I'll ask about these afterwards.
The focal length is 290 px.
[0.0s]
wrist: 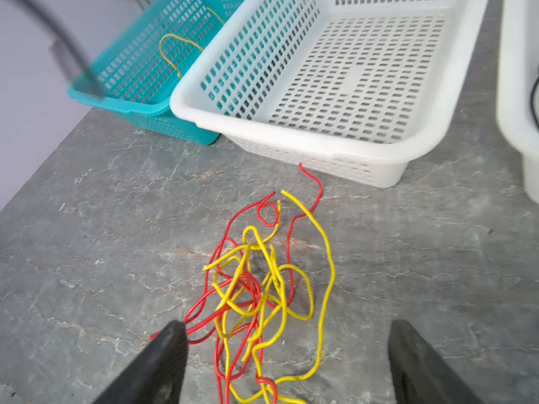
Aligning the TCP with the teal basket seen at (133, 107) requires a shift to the left.
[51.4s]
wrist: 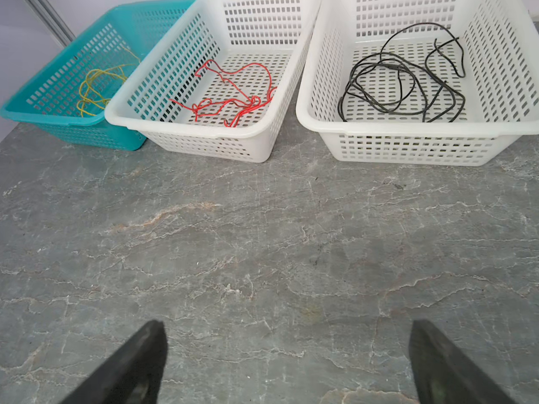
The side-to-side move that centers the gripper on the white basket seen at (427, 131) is 14.0 centimetres to the right.
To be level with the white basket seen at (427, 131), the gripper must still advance 20.6 centimetres.
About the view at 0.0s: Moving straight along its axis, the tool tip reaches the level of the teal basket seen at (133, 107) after 27.0 centimetres.
